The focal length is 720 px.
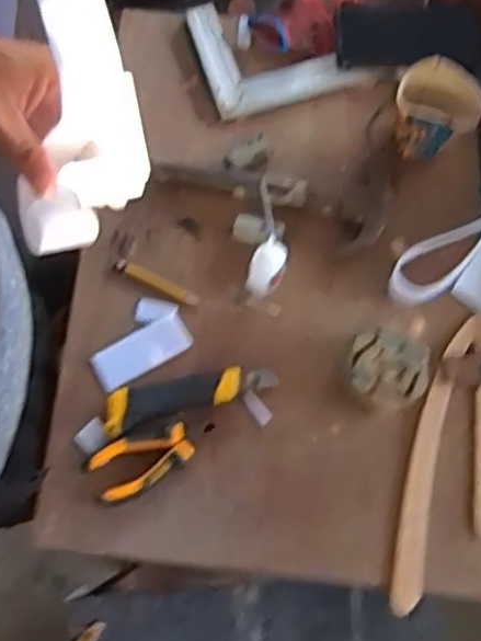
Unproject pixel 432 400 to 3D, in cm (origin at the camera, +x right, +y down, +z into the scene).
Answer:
(18.1, 7.3, 71.8)

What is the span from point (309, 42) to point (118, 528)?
570 mm

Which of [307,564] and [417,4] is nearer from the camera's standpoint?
[307,564]

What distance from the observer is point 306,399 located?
2.341 feet

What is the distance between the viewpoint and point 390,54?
0.836m

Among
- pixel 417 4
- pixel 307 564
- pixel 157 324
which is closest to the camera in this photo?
pixel 307 564

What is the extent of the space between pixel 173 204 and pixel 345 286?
20.0 cm

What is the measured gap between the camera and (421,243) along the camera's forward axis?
755 mm

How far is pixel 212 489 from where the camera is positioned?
68.3cm

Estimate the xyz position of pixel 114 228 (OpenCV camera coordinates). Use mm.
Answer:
(-134, -99, 755)

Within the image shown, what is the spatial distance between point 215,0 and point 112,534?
60.0cm

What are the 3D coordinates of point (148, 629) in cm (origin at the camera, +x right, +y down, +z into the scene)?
(-10.6, 34.1, 86.5)

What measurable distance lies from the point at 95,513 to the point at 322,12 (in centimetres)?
60.4

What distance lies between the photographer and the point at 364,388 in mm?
677

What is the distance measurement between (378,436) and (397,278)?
15.3cm

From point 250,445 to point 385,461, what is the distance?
123 mm

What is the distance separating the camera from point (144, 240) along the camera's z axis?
75.3 cm

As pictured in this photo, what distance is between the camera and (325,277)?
75.7 cm

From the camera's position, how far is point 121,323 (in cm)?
73.2

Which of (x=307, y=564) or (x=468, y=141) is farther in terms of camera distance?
(x=468, y=141)

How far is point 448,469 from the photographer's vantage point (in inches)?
27.83

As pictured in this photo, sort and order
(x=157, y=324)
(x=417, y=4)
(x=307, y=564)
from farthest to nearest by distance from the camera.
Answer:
(x=417, y=4)
(x=157, y=324)
(x=307, y=564)

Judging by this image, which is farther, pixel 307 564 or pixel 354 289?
pixel 354 289
